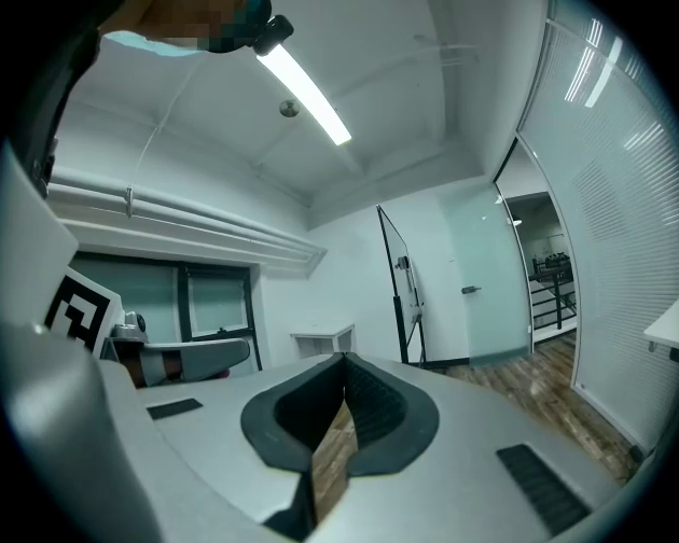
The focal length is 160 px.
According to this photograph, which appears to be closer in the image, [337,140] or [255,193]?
[337,140]

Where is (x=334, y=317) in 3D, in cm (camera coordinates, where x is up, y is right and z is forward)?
(-78.3, -8.4, 271.3)

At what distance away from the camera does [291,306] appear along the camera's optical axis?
253.6 centimetres

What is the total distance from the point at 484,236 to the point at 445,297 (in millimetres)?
949

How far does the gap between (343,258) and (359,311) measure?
0.925m

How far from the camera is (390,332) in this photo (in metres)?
2.222

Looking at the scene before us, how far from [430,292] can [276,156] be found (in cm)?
298.4

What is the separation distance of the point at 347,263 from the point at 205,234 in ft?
6.688

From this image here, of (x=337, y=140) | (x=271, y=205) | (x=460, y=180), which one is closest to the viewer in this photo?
(x=337, y=140)

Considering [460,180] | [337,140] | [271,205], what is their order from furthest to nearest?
[271,205] → [460,180] → [337,140]

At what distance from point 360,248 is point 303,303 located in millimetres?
1361

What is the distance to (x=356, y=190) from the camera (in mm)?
2702

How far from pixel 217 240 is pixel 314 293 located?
1795 millimetres

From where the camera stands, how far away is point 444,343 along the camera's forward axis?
1.820 m

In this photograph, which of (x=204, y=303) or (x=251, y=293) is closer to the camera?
(x=204, y=303)

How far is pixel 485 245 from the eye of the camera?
1.616 metres

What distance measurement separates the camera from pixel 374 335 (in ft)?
7.693

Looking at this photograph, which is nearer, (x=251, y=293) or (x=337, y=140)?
(x=337, y=140)

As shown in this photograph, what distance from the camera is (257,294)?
2.118 meters

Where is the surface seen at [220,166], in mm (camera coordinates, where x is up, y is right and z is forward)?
(1411, -1607, 1689)

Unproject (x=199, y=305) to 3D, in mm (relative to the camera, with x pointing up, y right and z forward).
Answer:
(-409, -1698, 1615)

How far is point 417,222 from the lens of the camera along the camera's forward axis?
2.111m

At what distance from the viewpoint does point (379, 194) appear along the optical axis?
2485 millimetres
